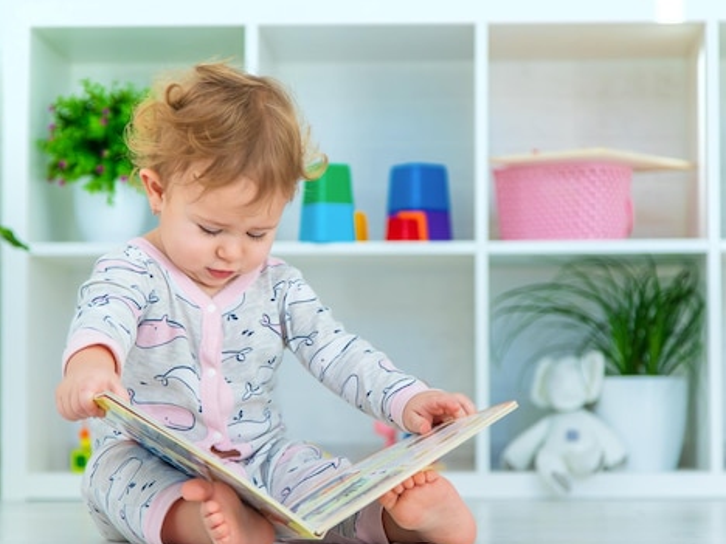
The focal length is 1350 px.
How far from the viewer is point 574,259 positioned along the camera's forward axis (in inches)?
98.5

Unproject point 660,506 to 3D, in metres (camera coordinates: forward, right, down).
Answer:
(2.07, 0.46, 0.36)

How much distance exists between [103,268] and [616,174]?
42.3 inches

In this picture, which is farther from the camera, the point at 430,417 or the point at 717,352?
the point at 717,352

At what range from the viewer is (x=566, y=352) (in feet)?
8.52

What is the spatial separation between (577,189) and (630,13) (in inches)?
12.5

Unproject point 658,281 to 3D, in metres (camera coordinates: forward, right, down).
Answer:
(2.55, 0.56, 0.02)

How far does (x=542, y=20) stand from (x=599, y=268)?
20.1 inches

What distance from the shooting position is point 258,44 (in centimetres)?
235

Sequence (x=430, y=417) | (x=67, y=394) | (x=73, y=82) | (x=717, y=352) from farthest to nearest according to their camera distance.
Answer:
(x=73, y=82), (x=717, y=352), (x=430, y=417), (x=67, y=394)

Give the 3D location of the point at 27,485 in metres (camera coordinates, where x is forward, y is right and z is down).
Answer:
(2.31, -0.57, 0.36)

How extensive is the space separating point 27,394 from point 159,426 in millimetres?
1163

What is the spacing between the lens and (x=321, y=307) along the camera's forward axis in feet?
5.59

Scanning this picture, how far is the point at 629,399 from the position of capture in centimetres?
232

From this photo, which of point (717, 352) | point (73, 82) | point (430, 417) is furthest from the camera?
point (73, 82)

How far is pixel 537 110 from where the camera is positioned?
8.77 ft

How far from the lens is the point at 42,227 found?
2.44 meters

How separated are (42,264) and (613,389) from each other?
1029 millimetres

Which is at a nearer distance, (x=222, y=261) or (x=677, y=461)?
(x=222, y=261)

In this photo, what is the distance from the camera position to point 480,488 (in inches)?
88.2

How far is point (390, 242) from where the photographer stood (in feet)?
7.54

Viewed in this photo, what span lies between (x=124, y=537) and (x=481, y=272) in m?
0.90

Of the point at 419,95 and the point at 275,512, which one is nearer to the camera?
the point at 275,512
